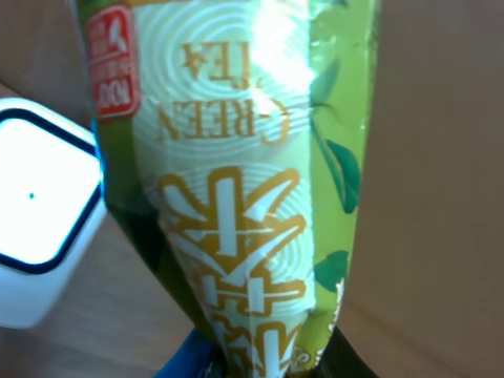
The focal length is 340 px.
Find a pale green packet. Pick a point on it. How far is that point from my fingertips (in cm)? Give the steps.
Where the fingertips would meet: at (265, 312), depth: about 9.5 cm
Pale green packet: at (232, 79), depth: about 5.6 cm
Forward = object depth - fingertip depth = 5.6 - 9.5 = -3.9 cm
Right of the fingertips: about -0.5 cm
Down from the fingertips: about -5.3 cm
Straight-line distance = sqrt(forward^2 + right^2 + down^2) = sqrt((-3.9)^2 + (-0.5)^2 + (-5.3)^2) = 6.6 cm
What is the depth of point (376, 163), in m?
0.27
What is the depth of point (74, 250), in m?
0.21
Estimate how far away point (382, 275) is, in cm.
39.3
